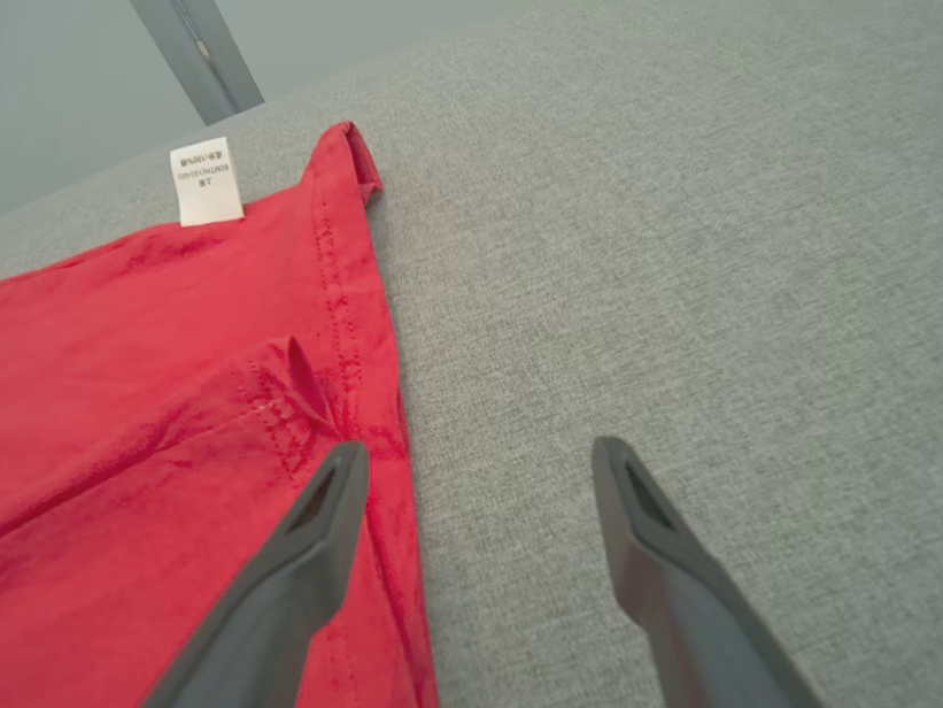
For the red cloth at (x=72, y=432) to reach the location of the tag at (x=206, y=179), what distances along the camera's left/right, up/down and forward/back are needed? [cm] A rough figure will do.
2 cm to the right, 10 cm up and 5 cm forward
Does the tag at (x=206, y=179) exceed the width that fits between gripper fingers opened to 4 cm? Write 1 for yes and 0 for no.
0
